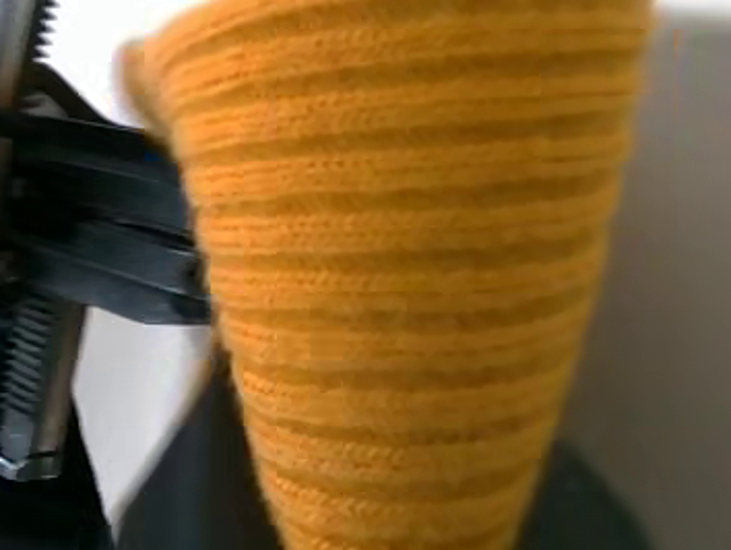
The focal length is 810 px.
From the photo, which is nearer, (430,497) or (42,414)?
(430,497)

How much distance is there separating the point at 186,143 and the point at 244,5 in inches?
0.48

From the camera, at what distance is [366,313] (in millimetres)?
54

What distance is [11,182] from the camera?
0.483 ft

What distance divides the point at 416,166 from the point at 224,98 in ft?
0.052

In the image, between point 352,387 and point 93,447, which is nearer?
point 352,387

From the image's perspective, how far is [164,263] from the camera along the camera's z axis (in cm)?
13.1

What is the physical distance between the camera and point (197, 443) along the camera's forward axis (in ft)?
0.216

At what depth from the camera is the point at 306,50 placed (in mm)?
55

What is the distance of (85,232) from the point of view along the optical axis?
0.141 m

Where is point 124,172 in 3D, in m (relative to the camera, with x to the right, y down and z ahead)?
(-0.042, -0.018, 0.136)

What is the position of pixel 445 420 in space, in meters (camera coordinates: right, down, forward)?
(0.005, 0.010, 0.055)

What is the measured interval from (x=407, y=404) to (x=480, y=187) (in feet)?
0.050

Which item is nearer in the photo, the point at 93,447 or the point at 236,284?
the point at 236,284

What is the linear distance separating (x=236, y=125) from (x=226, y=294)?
13 millimetres

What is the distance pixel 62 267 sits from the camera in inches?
5.67

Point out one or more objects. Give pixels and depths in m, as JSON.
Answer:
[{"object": "fabric", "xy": [411, 284], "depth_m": 0.054}]

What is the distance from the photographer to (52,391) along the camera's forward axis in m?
0.170
